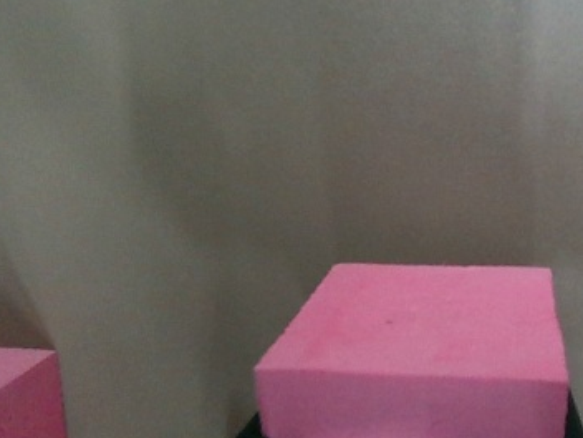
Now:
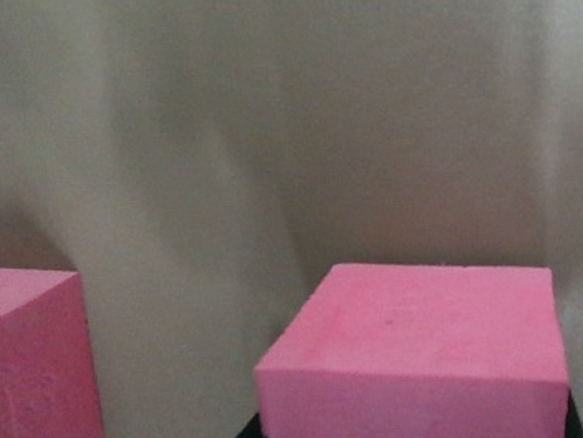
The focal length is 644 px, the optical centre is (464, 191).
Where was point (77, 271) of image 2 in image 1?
[54, 349]
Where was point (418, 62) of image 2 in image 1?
[354, 172]
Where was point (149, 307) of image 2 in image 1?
[119, 381]
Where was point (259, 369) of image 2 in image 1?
moved
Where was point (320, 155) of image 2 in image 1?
[271, 249]
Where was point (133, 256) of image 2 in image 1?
[105, 336]
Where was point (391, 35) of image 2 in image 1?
[331, 150]
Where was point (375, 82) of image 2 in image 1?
[318, 188]
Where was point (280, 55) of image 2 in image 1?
[236, 165]
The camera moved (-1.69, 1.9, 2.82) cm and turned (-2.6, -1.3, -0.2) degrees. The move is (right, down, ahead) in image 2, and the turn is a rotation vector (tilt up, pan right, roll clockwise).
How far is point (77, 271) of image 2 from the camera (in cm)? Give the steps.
In image 1: (54, 349)
Lens distortion: small
Corrected for the turn = (54, 349) rotated by (2.6, 1.3, 0.2) degrees = (78, 315)
Disparity in y = 315 − 271 = 44 px
Pixels from centre = 315 − 191 = 124 px
Depth = (focal length × move down − pixels from centre × move ahead) ÷ disparity = (644 × 1.9 − 124 × 2.82) ÷ 44 = (1223.6 − 349.68) ÷ 44 = 873.92 ÷ 44 = 19.9 cm
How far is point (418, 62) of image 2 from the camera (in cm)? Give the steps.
In image 1: (354, 172)
Lens distortion: small
Corrected for the turn = (354, 172) rotated by (2.6, 1.3, 0.2) degrees = (369, 142)
Disparity in y = 142 − 62 = 80 px
Pixels from centre = 142 − 191 = -49 px
Depth = (focal length × move down − pixels from centre × move ahead) ÷ disparity = (644 × 1.9 − (-49) × 2.82) ÷ 80 = (1223.6 − (-138.18)) ÷ 80 = 1361.78 ÷ 80 = 17.0 cm
